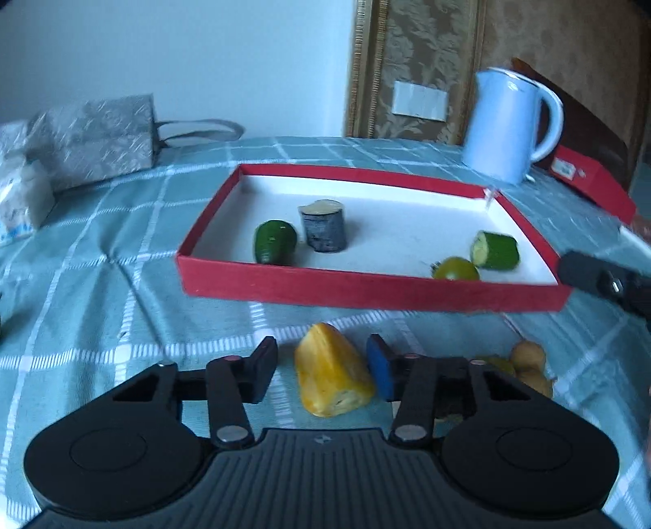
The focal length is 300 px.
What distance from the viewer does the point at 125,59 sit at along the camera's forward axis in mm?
448

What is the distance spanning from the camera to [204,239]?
0.226m

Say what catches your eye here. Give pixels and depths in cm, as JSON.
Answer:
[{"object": "red tray", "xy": [366, 291], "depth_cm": 19.0}]

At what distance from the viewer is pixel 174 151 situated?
46.3 centimetres

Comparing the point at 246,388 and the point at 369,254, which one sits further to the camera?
the point at 369,254

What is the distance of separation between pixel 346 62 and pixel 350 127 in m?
0.165

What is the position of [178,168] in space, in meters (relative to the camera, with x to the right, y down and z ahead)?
(-0.211, -0.150, 0.395)

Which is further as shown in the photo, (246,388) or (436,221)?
(436,221)

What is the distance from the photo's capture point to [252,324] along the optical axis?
0.187 m

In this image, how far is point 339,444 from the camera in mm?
58

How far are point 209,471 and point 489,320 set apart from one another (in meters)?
0.217

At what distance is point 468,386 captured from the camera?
8.2 centimetres

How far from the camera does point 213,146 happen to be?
500mm

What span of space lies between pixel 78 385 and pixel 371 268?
225 millimetres

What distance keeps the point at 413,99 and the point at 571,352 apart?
0.719m

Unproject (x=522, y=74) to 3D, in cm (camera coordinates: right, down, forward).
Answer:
(69.5, -68.1, 71.7)

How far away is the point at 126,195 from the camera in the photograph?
321 mm

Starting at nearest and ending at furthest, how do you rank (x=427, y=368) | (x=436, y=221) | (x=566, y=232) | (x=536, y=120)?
(x=427, y=368) → (x=436, y=221) → (x=566, y=232) → (x=536, y=120)
